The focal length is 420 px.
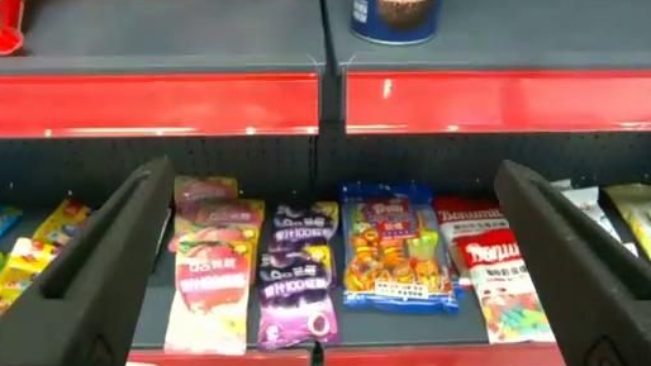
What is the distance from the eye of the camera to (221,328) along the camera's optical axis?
1.812 feet

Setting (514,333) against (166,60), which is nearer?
(166,60)

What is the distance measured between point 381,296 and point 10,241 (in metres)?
0.616

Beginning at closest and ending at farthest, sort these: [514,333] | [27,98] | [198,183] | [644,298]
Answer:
[644,298] → [27,98] → [514,333] → [198,183]

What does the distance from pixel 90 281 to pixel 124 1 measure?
0.362 metres

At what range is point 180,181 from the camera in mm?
709

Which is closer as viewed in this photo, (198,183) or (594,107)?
(594,107)

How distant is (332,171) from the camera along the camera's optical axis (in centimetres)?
72.2

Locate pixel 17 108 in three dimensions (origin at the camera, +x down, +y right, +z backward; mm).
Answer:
(-50, -207, -266)

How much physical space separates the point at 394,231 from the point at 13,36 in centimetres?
53.1

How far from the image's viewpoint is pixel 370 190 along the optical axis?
28.15 inches

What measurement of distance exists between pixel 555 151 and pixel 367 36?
22.41 inches

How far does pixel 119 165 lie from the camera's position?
68.1 centimetres

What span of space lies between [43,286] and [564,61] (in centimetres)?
31.1

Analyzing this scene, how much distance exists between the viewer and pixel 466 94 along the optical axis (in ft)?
0.903

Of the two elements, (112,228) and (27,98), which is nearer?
(112,228)

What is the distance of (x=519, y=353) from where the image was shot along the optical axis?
22.66 inches

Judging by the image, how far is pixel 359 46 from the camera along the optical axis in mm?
295

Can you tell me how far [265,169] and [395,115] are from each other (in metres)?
0.457

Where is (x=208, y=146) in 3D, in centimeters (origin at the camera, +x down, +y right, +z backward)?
(-5.9, -19.2, -66.8)

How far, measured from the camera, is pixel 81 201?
2.378 ft

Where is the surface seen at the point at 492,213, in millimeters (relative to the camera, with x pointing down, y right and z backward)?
(53, 282, -715)

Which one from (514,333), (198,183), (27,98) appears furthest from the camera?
(198,183)
